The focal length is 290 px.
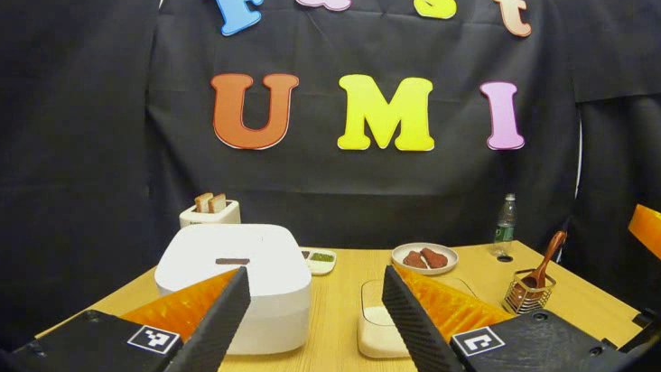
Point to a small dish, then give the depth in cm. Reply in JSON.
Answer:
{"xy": [321, 259], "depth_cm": 82.5}

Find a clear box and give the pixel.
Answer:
(374, 331)

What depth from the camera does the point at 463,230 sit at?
103.1cm

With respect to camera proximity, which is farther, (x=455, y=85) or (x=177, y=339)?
(x=455, y=85)

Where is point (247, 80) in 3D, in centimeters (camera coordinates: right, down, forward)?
(-30.2, -42.4, 94.5)

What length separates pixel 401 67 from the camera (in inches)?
37.43

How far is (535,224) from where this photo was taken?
1.005 m

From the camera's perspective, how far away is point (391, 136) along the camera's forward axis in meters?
0.994

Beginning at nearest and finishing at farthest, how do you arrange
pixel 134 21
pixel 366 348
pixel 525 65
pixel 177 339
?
pixel 177 339, pixel 366 348, pixel 134 21, pixel 525 65

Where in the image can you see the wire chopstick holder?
(526, 292)

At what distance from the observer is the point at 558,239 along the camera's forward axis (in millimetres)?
461

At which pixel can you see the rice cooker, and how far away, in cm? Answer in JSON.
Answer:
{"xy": [271, 281], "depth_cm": 38.1}

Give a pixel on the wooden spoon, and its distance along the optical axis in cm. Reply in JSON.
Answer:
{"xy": [554, 244], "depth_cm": 46.3}

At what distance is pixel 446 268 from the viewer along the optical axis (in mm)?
726

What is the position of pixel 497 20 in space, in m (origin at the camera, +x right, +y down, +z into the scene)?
(0.726, -0.769, 0.880)

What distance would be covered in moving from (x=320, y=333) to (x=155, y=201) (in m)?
0.863

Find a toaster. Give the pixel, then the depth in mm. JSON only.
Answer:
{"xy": [209, 212], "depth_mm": 750}

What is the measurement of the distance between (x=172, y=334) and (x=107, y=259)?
1.062m

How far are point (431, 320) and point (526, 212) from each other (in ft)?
3.919

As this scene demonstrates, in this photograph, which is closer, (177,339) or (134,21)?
(177,339)

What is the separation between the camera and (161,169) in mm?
971

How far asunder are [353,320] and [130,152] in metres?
0.944

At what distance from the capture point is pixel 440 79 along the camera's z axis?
0.957 meters
